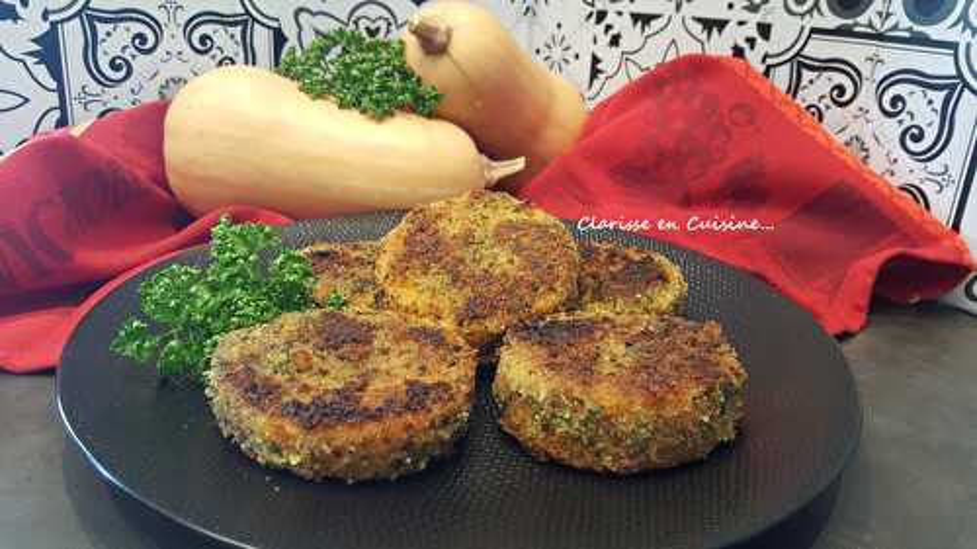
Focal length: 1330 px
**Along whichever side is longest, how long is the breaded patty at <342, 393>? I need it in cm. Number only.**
9.2

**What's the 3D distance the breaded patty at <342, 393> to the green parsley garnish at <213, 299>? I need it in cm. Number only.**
8.2

